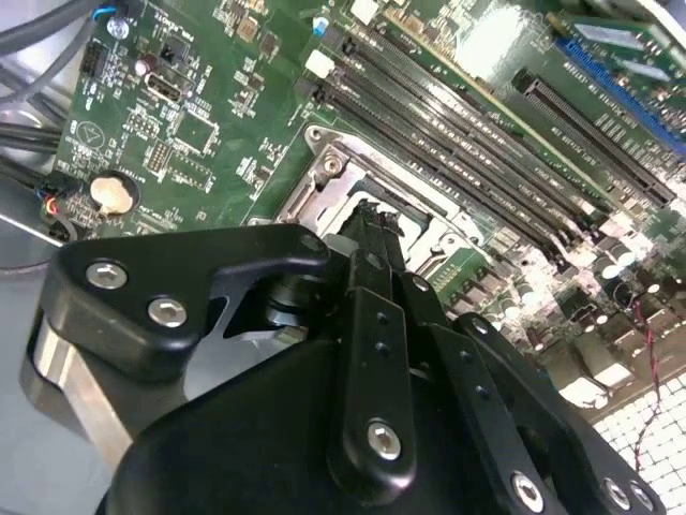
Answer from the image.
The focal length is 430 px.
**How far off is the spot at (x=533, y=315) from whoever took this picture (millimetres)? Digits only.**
240

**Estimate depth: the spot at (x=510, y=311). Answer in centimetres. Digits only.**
22.9

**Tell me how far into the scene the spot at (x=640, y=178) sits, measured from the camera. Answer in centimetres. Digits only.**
18.2

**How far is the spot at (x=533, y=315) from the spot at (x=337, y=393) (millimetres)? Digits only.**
201

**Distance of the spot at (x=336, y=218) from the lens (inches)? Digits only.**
8.0

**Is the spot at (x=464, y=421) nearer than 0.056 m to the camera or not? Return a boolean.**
False

